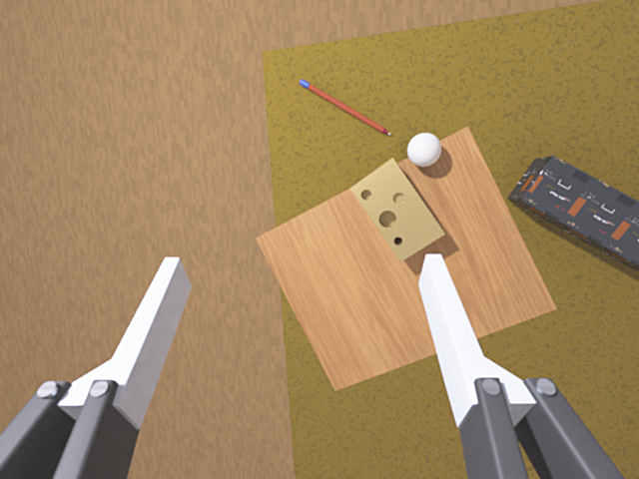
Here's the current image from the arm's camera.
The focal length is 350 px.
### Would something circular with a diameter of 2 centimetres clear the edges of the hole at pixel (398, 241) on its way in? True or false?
False

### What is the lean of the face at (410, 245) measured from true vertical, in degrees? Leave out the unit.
90

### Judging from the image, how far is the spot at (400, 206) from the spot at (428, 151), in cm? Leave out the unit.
7

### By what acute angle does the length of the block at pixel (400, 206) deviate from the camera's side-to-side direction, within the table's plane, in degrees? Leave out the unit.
54

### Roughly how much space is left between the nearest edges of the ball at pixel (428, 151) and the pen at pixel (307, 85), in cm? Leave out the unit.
3

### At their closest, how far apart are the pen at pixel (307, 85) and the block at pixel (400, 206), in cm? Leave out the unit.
3

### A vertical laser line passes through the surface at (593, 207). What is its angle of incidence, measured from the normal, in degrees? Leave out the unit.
0

